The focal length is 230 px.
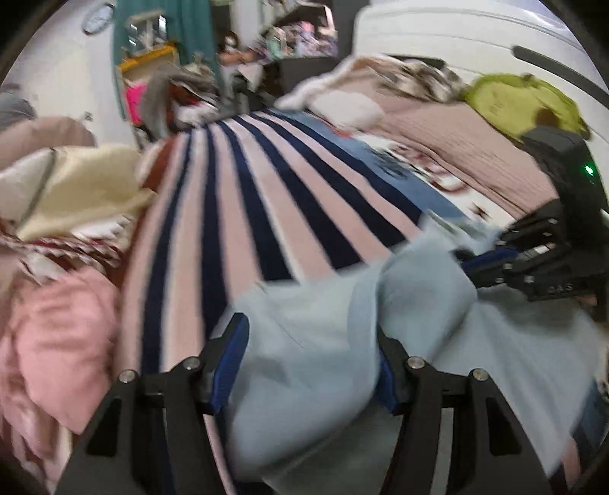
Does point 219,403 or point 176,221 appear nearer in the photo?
point 219,403

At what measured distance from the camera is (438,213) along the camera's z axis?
0.939ft

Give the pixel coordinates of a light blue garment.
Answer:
(324,361)

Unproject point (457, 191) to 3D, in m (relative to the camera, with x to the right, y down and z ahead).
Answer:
(0.261, -0.111, 0.324)

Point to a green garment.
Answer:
(522,99)

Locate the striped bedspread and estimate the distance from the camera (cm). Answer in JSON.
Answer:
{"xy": [266, 198], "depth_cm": 34.0}

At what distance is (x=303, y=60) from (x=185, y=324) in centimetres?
127.8

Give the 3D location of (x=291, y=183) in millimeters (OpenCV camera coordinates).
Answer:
(-20, -120, 368)

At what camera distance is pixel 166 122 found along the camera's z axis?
1.220 m

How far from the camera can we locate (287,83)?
952mm

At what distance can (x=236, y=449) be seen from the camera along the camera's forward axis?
110mm

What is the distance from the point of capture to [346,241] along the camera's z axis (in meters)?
0.259

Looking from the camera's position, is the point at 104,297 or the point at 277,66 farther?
the point at 277,66

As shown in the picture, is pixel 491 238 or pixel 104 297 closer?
pixel 104 297

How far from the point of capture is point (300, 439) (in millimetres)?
108

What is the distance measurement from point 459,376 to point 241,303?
177 millimetres

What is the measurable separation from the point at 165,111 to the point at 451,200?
1.710m

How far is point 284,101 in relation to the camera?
2.564 ft

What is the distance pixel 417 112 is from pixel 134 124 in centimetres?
240.6

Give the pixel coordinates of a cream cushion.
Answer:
(88, 190)

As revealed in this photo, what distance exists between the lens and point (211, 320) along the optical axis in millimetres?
192
